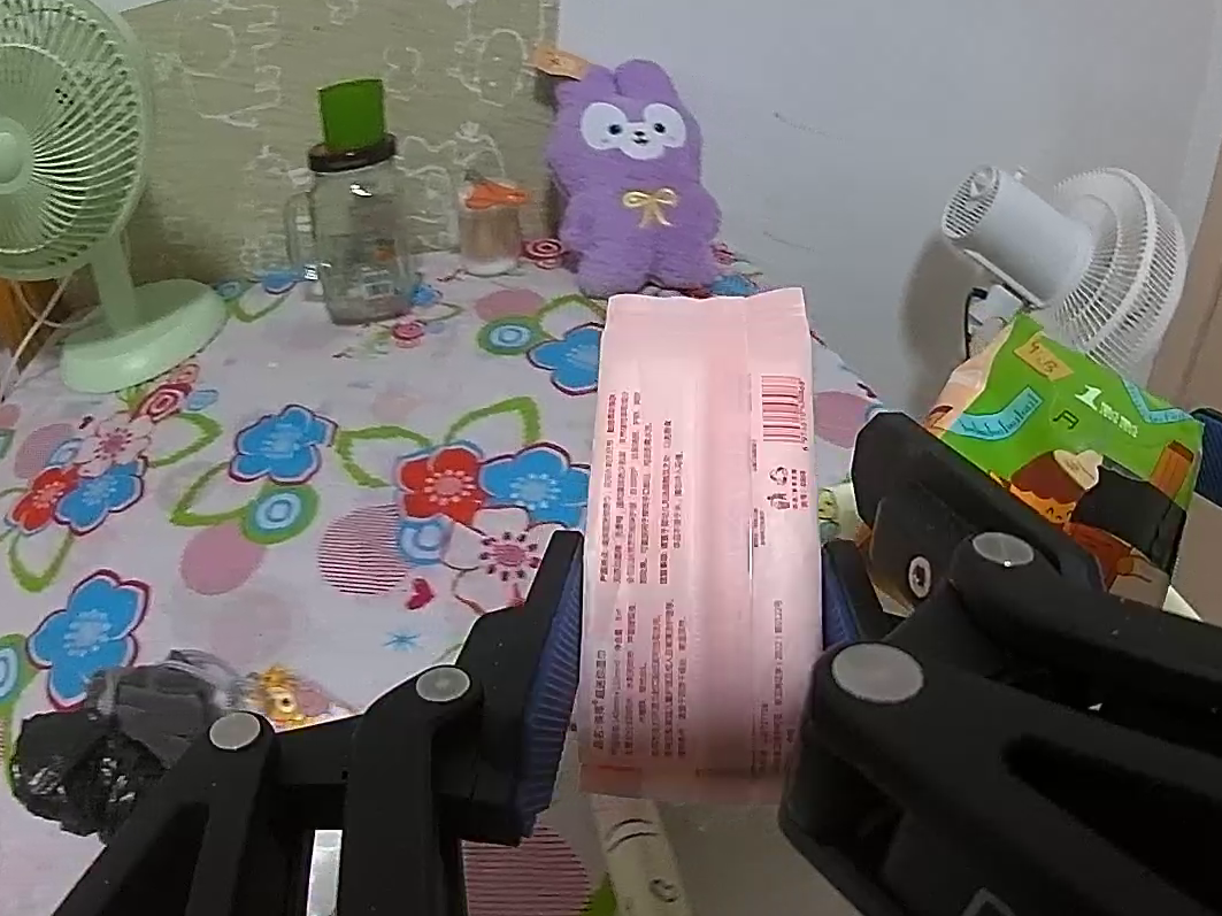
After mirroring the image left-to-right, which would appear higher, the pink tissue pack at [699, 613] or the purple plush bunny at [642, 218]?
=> the purple plush bunny
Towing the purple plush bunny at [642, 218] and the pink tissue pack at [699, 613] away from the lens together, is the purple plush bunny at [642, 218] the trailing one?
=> no
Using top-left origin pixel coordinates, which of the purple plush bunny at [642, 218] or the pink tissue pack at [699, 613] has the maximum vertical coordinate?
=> the pink tissue pack
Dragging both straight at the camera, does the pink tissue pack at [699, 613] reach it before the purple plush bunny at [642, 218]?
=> yes
